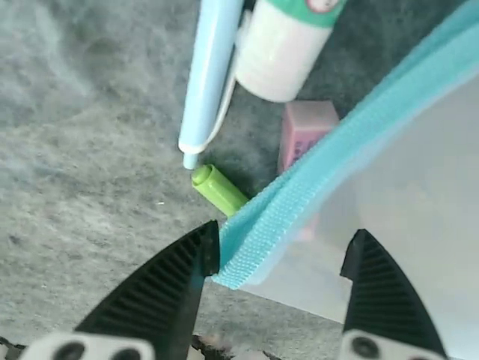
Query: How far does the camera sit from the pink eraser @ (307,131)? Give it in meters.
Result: 0.104 m.
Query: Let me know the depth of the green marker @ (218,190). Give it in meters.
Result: 0.126 m.
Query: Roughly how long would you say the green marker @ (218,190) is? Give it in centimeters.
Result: 2.3 cm.
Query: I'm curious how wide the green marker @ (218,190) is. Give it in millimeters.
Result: 11 mm.
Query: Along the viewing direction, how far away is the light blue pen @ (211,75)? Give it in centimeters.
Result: 9.9 cm.
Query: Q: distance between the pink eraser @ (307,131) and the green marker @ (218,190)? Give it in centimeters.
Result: 4.1 cm.
